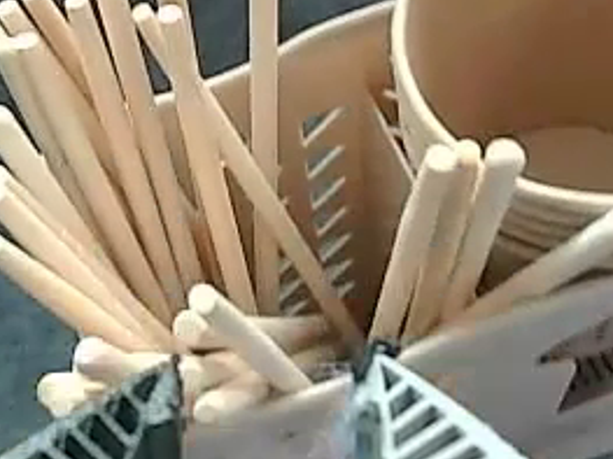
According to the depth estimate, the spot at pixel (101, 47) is 18.9 cm from the camera.
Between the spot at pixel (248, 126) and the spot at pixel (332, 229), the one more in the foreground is the spot at pixel (248, 126).
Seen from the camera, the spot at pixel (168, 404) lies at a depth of 12.9 cm.
